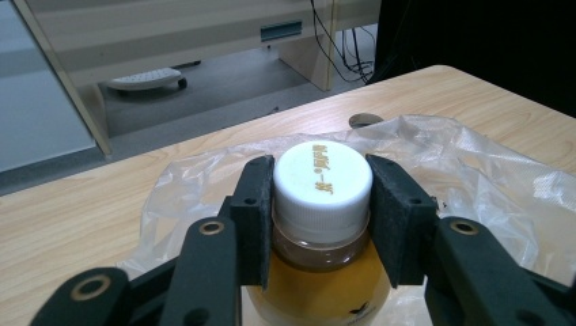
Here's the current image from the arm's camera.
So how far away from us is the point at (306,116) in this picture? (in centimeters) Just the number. 41.6
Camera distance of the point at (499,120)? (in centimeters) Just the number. 39.9
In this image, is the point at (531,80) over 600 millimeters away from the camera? Yes
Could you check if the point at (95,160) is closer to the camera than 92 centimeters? No
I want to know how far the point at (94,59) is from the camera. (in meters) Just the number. 1.108
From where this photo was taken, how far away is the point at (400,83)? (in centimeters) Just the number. 48.5
